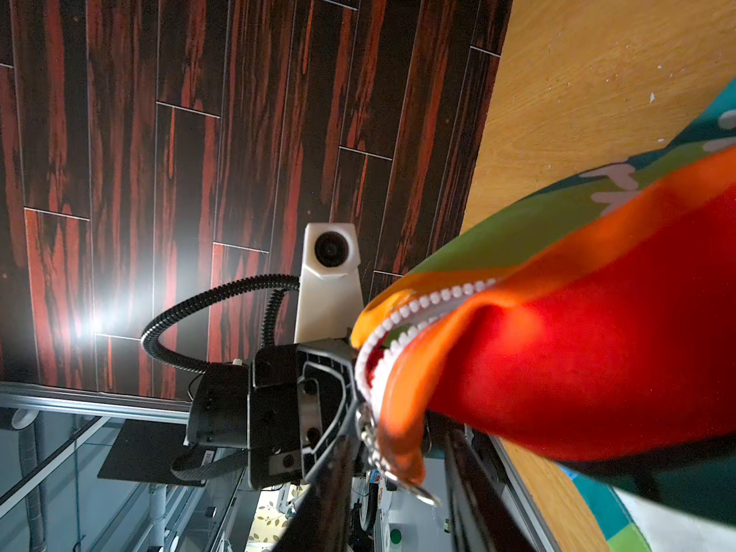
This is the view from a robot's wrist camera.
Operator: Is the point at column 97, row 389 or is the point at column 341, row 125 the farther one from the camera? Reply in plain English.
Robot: Of the point at column 97, row 389 and the point at column 341, row 125, the one sitting further away is the point at column 97, row 389.
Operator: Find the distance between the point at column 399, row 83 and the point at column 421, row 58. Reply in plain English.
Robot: distance from the point at column 399, row 83 to the point at column 421, row 58 is roughly 2.4 inches
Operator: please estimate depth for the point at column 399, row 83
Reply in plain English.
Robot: Relative to the camera, the point at column 399, row 83 sits at a depth of 23.9 inches.
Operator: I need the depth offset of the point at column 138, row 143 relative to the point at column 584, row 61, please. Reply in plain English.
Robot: The distance from the camera to the point at column 138, row 143 exceeds that to the point at column 584, row 61 by 12.6 inches.
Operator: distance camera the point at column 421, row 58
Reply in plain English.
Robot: The point at column 421, row 58 sits 23.5 inches from the camera.
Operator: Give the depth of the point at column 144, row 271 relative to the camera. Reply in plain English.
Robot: Relative to the camera, the point at column 144, row 271 sits at a depth of 26.9 inches.
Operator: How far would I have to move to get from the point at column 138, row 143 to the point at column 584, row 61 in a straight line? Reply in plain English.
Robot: Measured point to point, the point at column 138, row 143 and the point at column 584, row 61 are 28.8 inches apart.
